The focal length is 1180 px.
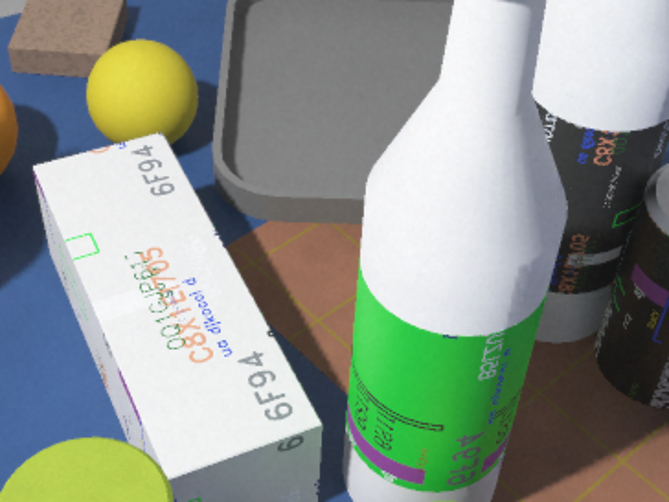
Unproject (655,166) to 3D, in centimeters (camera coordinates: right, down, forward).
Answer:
(15.2, -4.0, 56.2)

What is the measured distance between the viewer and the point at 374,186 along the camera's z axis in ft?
1.434

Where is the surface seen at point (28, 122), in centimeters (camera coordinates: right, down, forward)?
(-19.3, -8.1, 74.5)

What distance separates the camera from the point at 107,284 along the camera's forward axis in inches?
22.17

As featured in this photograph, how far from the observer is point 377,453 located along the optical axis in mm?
518

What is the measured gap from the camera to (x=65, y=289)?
0.648 meters

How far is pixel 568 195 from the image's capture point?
561 mm

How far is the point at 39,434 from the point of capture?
1.915 feet

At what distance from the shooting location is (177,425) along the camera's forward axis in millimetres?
509

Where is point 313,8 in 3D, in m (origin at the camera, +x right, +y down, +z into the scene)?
(-0.015, -0.171, 0.836)

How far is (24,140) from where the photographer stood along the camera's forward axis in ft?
2.405

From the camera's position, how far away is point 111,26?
0.782 m
